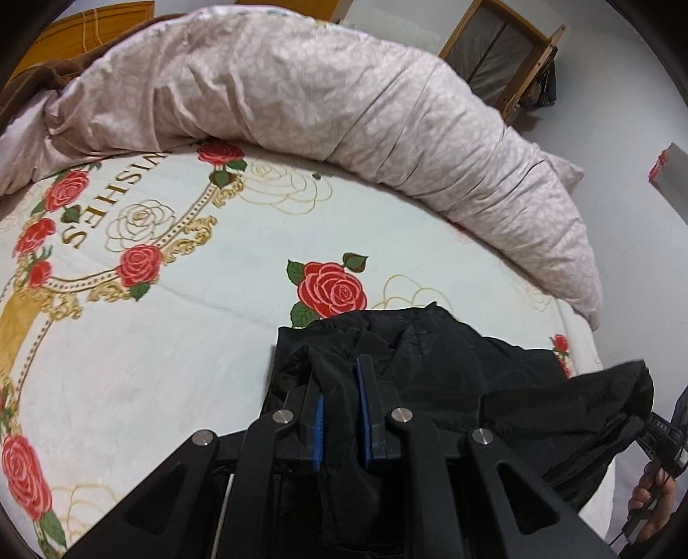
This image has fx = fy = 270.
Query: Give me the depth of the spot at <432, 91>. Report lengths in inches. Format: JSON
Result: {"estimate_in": 15.9}
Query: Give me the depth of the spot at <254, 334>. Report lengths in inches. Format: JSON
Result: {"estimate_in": 10.2}
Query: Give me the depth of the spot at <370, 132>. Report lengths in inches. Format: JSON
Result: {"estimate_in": 16.5}
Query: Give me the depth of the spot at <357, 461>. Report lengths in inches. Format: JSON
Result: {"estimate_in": 3.1}
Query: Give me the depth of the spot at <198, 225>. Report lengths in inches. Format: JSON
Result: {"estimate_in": 12.0}
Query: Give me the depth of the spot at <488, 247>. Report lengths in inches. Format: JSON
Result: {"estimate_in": 21.9}
